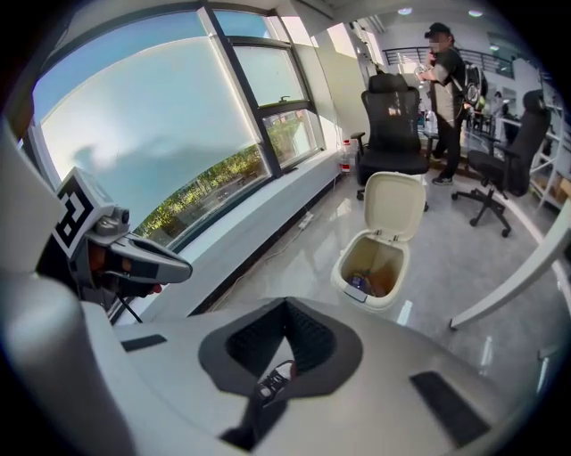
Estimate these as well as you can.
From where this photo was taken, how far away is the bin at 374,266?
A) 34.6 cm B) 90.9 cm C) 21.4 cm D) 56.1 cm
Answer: D
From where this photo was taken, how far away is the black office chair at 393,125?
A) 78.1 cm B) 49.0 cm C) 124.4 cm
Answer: A
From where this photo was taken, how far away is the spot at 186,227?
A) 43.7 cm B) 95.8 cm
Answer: B
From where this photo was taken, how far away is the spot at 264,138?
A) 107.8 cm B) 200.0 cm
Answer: A
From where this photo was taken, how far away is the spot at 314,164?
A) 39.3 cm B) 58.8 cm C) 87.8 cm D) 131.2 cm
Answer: D
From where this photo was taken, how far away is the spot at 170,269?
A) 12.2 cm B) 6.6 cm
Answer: A
